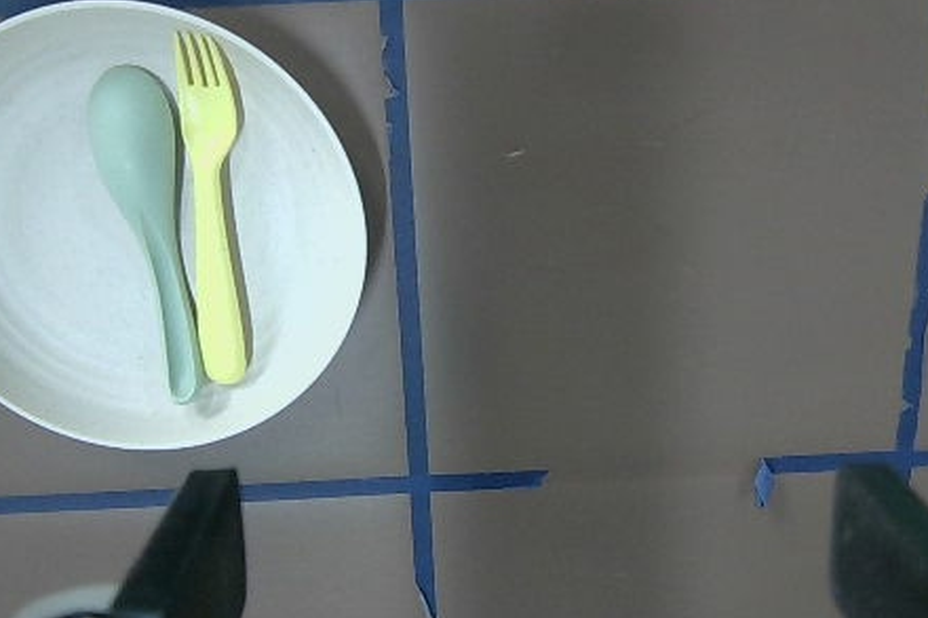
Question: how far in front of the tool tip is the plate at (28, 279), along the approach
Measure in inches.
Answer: About 11.1 inches

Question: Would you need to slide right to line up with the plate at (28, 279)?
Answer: Nope

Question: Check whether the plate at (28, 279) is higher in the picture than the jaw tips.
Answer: Yep

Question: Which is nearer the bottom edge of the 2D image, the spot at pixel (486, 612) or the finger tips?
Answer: The spot at pixel (486, 612)

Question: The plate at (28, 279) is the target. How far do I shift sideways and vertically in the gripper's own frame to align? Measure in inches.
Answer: Left 8.5 inches, down 1.3 inches

